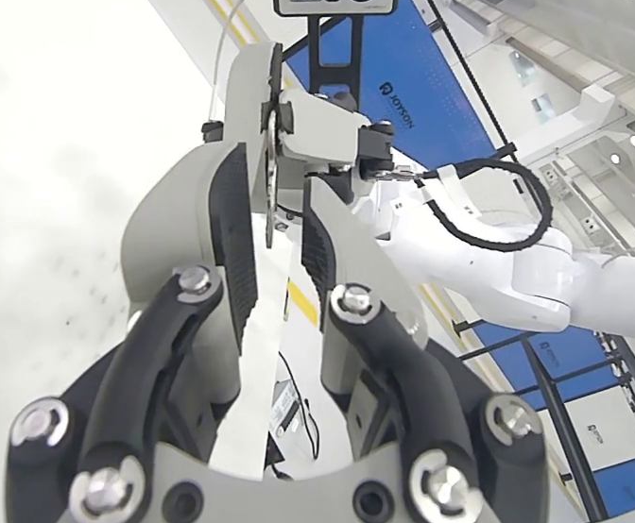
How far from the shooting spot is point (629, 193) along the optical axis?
608.9 centimetres

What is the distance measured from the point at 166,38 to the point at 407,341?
59.2 cm

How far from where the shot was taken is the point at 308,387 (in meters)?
1.819

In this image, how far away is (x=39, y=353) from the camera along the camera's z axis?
26.5 centimetres

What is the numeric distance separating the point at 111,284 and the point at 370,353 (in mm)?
296

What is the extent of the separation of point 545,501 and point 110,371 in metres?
0.072

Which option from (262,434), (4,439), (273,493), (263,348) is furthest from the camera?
(263,348)

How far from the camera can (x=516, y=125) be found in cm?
662.2

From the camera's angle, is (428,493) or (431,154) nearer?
(428,493)

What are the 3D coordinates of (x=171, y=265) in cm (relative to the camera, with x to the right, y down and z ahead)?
(-3.3, 0.1, 10.1)

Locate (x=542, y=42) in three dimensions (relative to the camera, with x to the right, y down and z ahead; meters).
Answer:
(3.485, -3.347, 6.624)

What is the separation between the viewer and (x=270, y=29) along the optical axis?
2.654 m

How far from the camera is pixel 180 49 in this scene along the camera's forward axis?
0.569 m

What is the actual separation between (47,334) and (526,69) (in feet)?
25.457

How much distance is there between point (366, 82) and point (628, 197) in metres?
5.034

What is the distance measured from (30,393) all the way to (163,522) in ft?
0.788

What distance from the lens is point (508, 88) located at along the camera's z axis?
667.5 centimetres

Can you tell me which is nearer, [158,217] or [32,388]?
[158,217]

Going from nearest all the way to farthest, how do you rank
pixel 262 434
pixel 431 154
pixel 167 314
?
pixel 167 314, pixel 262 434, pixel 431 154

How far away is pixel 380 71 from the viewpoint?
2.814 meters

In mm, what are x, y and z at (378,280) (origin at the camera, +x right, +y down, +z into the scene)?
(13, 4, 101)

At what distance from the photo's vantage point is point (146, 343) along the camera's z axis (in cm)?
8.1

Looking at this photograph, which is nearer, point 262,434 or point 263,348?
point 262,434
